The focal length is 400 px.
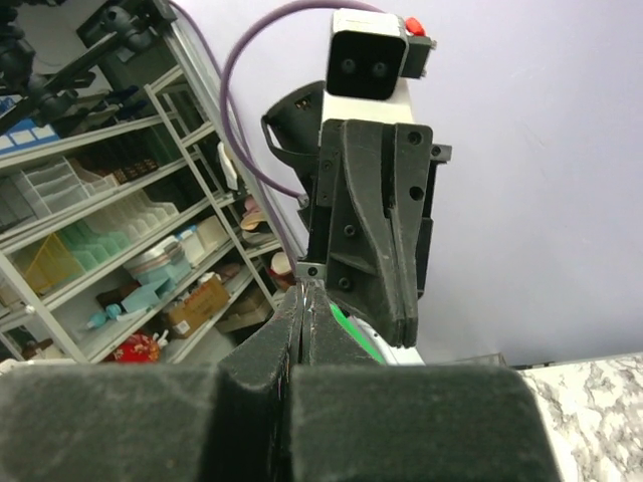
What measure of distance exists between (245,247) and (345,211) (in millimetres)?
2666

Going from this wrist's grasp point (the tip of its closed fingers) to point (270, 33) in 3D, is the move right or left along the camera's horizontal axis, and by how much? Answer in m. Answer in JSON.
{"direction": "left", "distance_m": 0.084}

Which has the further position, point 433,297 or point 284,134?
point 433,297

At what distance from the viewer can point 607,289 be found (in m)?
0.675

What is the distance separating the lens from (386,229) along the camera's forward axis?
0.193 meters

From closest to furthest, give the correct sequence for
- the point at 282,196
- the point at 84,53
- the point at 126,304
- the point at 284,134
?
the point at 284,134
the point at 84,53
the point at 282,196
the point at 126,304

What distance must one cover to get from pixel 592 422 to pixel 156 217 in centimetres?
251.4

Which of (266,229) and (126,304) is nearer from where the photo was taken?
(126,304)

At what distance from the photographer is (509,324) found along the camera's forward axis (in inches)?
30.37

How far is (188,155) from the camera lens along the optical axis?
2579 millimetres

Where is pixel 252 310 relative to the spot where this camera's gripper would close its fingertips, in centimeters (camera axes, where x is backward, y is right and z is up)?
(-276.1, -52.1, -47.9)

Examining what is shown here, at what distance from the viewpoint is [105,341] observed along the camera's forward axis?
1.935 meters

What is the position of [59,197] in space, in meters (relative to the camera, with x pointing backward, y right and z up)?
(-1.995, -1.352, 0.234)

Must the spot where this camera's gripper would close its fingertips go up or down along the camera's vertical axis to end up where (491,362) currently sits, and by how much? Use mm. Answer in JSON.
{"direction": "down", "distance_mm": 225}

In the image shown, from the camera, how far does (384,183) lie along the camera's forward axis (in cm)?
21.8

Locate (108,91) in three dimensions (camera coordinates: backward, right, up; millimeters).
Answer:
(-2570, -1424, 997)

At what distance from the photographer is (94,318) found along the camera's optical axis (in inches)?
87.27

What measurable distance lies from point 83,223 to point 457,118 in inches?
85.93

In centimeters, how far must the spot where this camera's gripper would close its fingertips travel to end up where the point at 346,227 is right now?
8.4

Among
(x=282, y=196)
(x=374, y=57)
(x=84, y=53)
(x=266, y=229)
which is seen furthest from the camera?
(x=266, y=229)

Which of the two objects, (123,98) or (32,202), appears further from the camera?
(123,98)

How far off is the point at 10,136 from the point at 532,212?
2.206 metres

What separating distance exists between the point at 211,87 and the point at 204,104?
0.114 feet

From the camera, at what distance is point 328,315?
11.2 centimetres

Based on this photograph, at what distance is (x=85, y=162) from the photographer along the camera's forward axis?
224.0cm

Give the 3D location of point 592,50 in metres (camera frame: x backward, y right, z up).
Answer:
(-0.533, 0.367, 0.263)

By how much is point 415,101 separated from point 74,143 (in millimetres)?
2077
